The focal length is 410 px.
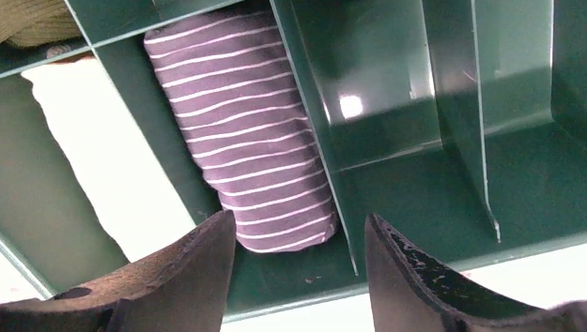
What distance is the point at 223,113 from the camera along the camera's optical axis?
158 mm

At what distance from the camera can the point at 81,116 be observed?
0.163m

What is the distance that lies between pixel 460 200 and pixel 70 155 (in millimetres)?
172

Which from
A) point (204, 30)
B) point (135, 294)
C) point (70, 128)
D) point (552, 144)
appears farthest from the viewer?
point (552, 144)

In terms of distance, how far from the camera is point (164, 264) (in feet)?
0.310

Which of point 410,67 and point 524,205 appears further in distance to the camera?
point 410,67

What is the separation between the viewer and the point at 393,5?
0.187 meters

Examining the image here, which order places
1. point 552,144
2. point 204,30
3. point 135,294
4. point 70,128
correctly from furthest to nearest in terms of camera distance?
point 552,144 > point 70,128 > point 204,30 > point 135,294

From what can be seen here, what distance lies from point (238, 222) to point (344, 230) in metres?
0.046

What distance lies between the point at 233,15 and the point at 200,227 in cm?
7.6

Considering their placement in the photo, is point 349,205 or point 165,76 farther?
point 349,205

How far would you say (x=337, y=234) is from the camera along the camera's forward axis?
0.190 m

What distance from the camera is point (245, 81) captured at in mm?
153

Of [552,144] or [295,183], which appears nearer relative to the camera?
[295,183]

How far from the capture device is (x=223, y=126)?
0.527ft

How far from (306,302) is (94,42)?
5.01 inches

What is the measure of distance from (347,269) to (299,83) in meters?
0.084

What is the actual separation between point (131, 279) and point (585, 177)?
0.182m

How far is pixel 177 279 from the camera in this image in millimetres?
87

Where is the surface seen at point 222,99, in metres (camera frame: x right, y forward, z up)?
(-0.027, 0.156, 0.025)

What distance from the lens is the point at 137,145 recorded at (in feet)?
0.553

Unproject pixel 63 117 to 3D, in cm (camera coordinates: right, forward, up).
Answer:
(-9.1, 16.5, 1.9)

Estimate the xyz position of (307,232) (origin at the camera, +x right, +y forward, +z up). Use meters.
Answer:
(0.006, 0.177, -0.029)
